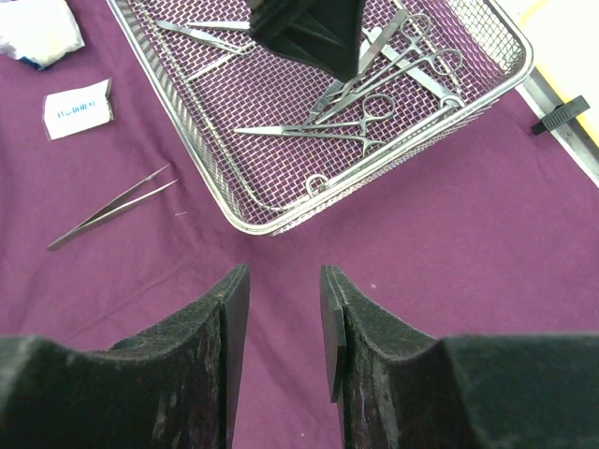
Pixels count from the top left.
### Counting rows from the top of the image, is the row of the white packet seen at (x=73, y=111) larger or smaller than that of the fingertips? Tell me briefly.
The row number is smaller for the white packet seen at (x=73, y=111).

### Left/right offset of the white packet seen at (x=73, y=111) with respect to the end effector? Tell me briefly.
Best guess: 0.203 m to the left.

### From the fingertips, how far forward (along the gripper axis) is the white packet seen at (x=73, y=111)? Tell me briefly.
Looks like 0.222 m.

